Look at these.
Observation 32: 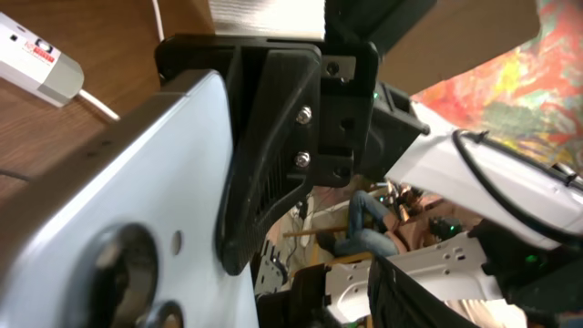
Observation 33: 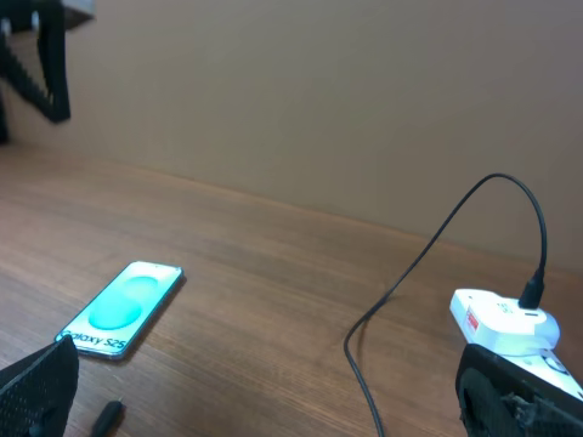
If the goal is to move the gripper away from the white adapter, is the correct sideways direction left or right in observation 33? left
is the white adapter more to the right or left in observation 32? left
